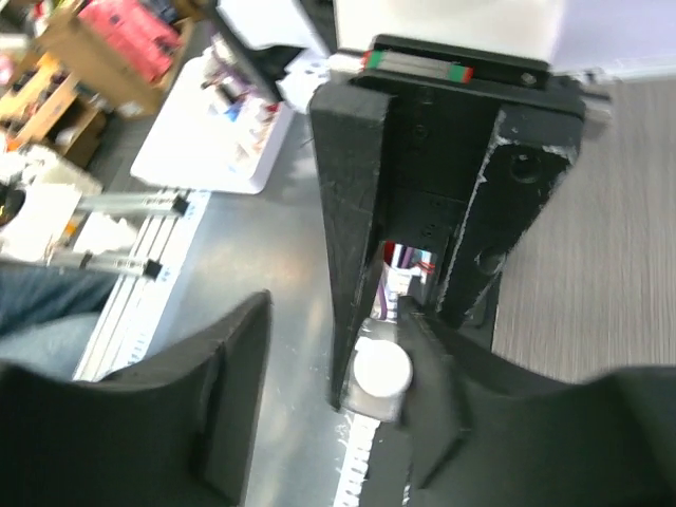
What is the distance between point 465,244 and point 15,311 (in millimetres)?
951

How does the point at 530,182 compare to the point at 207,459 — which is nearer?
the point at 207,459

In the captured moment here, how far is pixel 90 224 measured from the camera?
0.773m

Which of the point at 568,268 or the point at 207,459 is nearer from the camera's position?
the point at 207,459

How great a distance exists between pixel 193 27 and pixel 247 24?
2.573 m

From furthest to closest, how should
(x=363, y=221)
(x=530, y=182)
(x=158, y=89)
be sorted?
(x=158, y=89) > (x=363, y=221) > (x=530, y=182)

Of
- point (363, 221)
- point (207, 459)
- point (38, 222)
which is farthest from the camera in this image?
point (38, 222)

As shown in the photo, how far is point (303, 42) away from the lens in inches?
12.25

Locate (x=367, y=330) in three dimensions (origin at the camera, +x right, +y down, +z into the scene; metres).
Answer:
(0.010, 0.028, 0.150)

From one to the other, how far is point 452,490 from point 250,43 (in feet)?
1.359

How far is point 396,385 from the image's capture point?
0.112 metres

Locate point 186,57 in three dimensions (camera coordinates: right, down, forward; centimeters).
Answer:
(-90.3, -115.3, 242.0)

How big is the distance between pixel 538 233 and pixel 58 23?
7.924ft

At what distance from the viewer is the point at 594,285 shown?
1.362 feet

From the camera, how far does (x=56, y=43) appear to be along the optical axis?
2.010 m

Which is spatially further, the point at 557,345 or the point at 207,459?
the point at 557,345

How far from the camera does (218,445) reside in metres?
0.084

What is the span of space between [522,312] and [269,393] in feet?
0.997

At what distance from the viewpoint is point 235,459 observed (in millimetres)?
97

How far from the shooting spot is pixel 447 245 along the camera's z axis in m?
0.175

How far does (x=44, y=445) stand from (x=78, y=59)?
262.6cm

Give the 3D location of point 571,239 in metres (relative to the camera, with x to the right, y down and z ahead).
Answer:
(0.250, -0.015, 0.442)

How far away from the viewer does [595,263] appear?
42.3 cm
